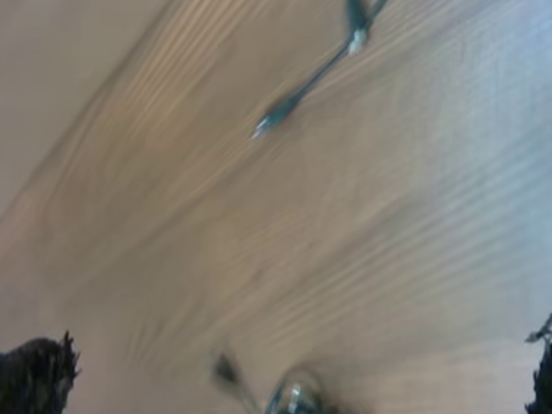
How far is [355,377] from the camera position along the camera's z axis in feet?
1.351

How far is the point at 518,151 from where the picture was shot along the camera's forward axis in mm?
285

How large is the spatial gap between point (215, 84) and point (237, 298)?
207 mm

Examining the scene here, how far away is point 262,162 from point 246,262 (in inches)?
4.03

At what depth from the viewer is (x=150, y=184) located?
20.64 inches

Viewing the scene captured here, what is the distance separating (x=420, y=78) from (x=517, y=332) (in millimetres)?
183

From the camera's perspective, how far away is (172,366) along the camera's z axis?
22.93 inches

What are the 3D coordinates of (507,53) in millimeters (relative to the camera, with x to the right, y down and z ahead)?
(139, -92, 275)

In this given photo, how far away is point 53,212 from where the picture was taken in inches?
26.51

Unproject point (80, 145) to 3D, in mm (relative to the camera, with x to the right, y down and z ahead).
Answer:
(-236, -75, 591)

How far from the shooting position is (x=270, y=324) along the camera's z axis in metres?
0.462

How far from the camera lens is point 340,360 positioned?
0.417m

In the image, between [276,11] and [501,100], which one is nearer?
[501,100]

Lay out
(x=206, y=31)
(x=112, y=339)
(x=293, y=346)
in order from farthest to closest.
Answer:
(x=112, y=339), (x=293, y=346), (x=206, y=31)

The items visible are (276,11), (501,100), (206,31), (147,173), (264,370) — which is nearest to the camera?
(501,100)

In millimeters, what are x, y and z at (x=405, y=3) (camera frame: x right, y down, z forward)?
(86, -135, 306)

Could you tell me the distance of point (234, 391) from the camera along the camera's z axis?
519 millimetres

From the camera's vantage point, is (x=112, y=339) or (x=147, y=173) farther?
(x=112, y=339)

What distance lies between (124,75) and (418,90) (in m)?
0.325

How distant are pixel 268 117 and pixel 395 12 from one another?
13.5 centimetres

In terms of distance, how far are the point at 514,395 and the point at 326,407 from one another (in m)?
0.175

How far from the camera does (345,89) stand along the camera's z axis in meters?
0.349

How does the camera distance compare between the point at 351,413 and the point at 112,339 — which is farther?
the point at 112,339
